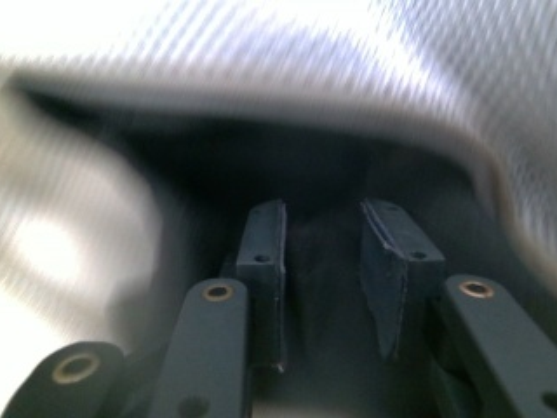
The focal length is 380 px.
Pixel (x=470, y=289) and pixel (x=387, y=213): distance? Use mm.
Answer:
44
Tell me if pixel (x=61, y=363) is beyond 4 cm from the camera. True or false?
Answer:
true
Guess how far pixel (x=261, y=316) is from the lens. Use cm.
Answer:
8.4
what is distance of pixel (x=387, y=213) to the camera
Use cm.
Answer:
11.6
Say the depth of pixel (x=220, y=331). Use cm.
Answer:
6.3
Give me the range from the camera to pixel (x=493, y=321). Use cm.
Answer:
6.4
